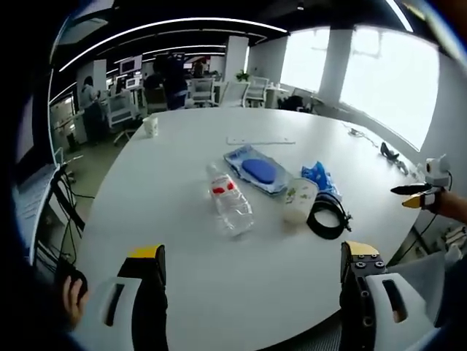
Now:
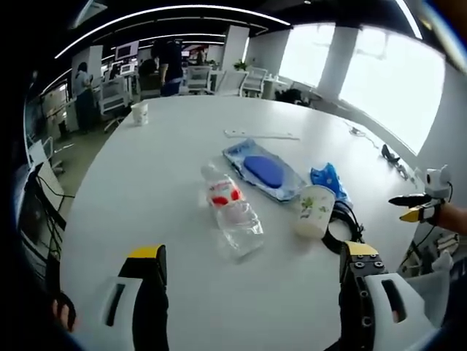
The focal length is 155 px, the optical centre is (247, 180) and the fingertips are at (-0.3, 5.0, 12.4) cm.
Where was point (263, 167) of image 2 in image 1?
[258, 168]
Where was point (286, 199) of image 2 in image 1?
[275, 191]
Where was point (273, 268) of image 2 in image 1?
[263, 246]
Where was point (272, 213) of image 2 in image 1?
[264, 203]
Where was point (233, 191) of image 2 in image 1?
[230, 184]
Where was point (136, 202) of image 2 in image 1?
[149, 198]
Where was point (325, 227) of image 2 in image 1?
[308, 211]
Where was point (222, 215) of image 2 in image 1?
[220, 202]
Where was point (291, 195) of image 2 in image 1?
[280, 188]
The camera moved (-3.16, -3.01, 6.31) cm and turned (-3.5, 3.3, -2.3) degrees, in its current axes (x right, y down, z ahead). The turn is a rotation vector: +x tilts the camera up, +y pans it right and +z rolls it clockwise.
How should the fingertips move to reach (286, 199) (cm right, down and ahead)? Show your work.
Same point in image 1: (275, 191)
Lens distortion: too large to triangulate
Depth by eye ~ 29.5 cm
Right of the camera ~ 7.6 cm
Down from the camera ~ 3.7 cm
From the fingertips = (right, down, depth) - fingertips = (7.6, 3.7, 29.5) - (-0.3, 5.0, 12.4) = (7.9, -1.3, 17.1) cm
If I closed now, would that point be between the fingertips? no
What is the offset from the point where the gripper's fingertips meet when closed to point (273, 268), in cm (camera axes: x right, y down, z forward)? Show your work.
Same point in image 1: (263, 246)
Lens distortion: too large to triangulate
Depth by eye ~ 20.8 cm
Right of the camera ~ 4.0 cm
Down from the camera ~ 13.6 cm
From the fingertips = (right, down, depth) - fingertips = (4.0, 13.6, 20.8) - (-0.3, 5.0, 12.4) = (4.3, 8.6, 8.4) cm
If I closed now, would that point be between the fingertips? no
